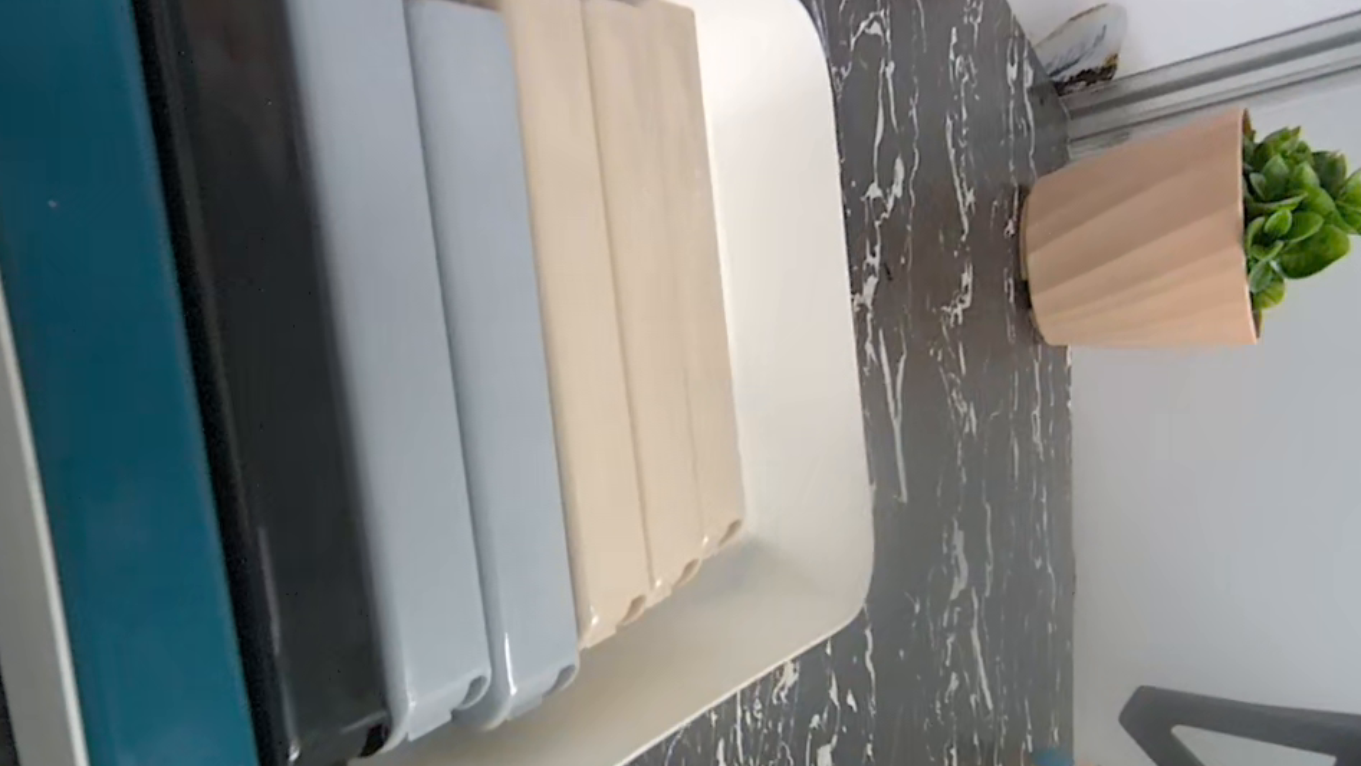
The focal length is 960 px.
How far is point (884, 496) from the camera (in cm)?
43.7
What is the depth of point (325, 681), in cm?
16.3
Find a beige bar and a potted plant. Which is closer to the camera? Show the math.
Beige bar: pixel (592, 423), depth ~ 22.0 cm
Potted plant: pixel (1167, 237), depth ~ 55.1 cm
Compare the depths: 22.0 < 55.1
Closer to the camera: beige bar
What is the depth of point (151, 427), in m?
0.142
